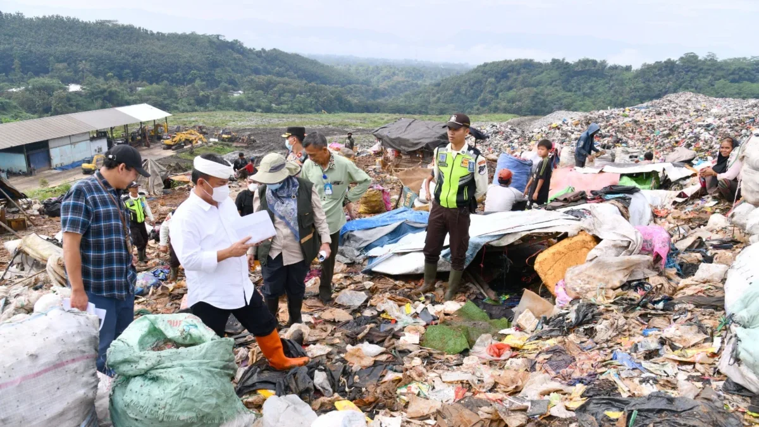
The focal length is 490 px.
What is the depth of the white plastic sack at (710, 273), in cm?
393.9
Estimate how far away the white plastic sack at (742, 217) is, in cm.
477.7
